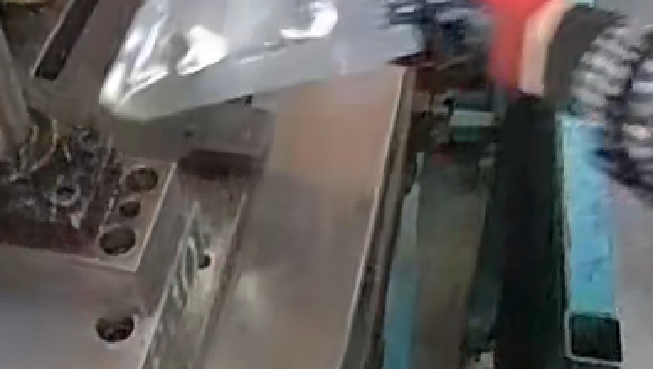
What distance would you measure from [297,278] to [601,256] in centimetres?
22.6

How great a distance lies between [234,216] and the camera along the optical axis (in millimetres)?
685

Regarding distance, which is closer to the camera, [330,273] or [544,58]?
[544,58]

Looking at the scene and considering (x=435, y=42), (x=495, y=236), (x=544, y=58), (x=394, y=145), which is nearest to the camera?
(x=544, y=58)

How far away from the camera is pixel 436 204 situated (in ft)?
4.659

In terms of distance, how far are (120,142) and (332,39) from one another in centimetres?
17.5

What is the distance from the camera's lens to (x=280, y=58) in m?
0.663

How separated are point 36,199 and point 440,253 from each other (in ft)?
3.600

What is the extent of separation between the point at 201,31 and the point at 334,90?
0.101 meters

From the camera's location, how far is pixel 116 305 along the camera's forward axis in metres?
0.508

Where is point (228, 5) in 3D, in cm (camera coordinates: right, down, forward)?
(-6.8, -12.3, 68.6)

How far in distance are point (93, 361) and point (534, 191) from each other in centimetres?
100.5

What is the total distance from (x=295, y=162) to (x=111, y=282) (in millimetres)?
251

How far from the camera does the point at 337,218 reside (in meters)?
0.755

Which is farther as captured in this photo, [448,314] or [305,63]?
[448,314]

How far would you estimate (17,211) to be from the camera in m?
0.477

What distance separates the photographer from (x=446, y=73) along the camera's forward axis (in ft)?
2.182

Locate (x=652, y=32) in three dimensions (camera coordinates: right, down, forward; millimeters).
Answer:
(170, -80, 545)

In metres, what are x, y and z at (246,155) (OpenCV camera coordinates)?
(-0.057, -0.020, 0.708)

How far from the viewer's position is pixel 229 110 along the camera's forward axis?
0.670m

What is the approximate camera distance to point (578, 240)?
76.1cm

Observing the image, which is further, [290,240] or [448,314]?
[448,314]

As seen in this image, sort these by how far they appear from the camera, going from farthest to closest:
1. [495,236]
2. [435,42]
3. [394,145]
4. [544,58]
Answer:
[495,236] > [394,145] > [435,42] > [544,58]
